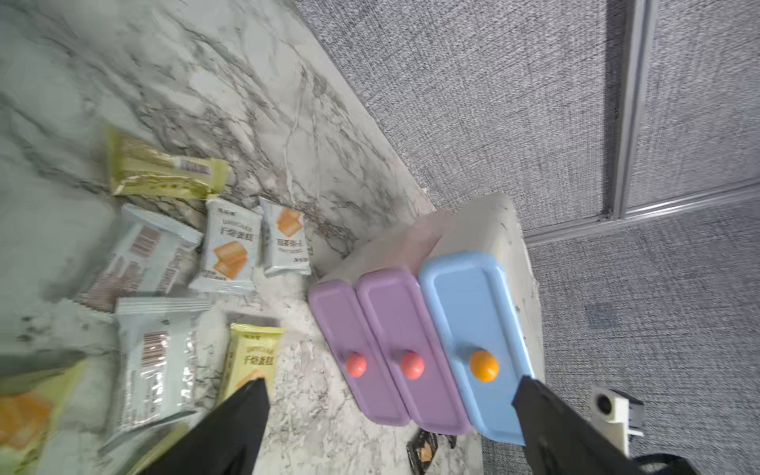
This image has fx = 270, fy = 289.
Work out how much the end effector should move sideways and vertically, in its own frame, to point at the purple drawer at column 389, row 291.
To center the purple drawer at column 389, row 291 on the tool axis, the gripper moves 0.1 centimetres to the right and 6.8 centimetres down.
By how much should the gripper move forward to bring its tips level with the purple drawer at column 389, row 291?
Approx. 14.7 centimetres.
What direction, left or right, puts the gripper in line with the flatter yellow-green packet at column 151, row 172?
Pretty sure it's left.
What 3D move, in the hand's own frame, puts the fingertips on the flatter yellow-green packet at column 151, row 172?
The gripper should go 17.5 centimetres to the left, 4.3 centimetres up and 13.4 centimetres forward.
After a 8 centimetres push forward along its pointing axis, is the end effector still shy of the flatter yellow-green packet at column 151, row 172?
yes
